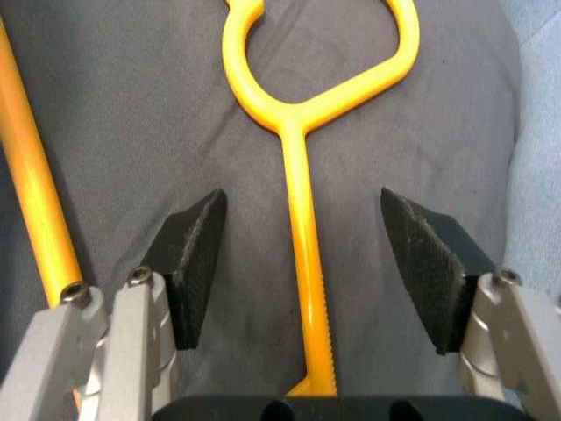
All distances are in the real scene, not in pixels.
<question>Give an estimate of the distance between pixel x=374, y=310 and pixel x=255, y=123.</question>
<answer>They're about 0.093m apart.</answer>
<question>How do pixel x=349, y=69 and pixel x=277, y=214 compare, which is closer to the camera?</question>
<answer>It's pixel x=277, y=214.</answer>
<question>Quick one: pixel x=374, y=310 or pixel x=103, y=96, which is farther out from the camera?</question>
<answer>Pixel x=374, y=310 is farther.</answer>
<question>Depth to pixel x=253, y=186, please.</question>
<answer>0.137m from the camera.</answer>
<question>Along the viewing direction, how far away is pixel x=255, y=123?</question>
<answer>Close to 0.141m.</answer>
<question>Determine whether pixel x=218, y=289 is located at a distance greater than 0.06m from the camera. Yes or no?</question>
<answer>Yes</answer>
